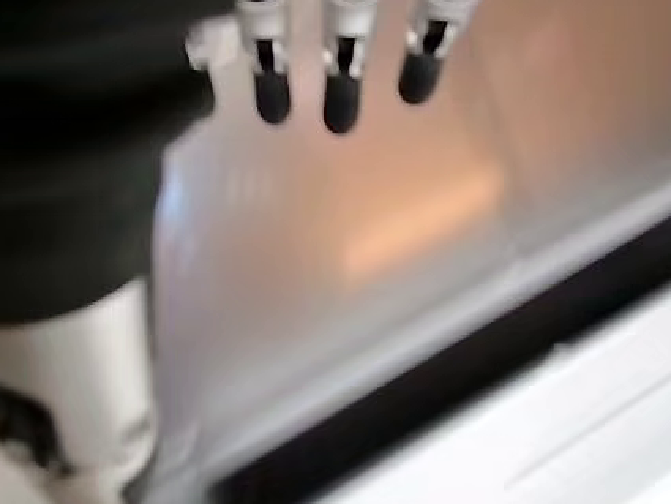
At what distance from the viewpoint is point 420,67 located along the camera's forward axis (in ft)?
0.527

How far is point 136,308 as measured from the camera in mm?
94

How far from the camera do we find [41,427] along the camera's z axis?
0.336 ft

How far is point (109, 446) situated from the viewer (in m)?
0.113

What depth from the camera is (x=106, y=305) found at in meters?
0.087

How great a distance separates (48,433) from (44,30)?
0.088m

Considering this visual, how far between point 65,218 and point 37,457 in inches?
2.77

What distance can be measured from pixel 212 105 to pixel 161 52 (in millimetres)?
13

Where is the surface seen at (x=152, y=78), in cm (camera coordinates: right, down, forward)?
(-2.4, -2.3, 6.3)

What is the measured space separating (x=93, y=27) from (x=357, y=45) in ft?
0.406

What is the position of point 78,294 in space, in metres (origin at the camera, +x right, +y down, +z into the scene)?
(-0.045, 0.007, 0.082)

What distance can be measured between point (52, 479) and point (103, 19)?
0.379 feet

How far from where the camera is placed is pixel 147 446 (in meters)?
0.139

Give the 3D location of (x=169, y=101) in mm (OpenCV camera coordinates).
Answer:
(-23, -21, 66)

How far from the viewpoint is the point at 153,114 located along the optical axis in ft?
0.215

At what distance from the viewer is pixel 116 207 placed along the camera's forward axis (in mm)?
75

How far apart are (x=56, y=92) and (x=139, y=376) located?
7.0 cm

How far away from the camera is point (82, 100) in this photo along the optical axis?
6.0cm
